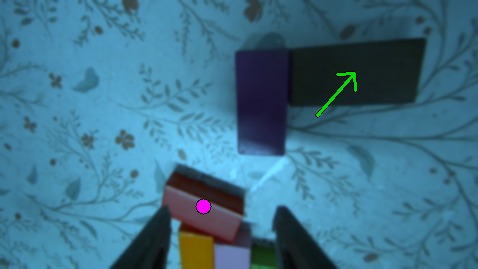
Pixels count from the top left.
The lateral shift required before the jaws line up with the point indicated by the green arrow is 6.4 centimeters right.
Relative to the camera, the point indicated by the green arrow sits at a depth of 9.3 centimeters.
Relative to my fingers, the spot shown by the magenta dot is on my left.
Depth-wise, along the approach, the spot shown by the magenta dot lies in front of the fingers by 2.9 centimeters.
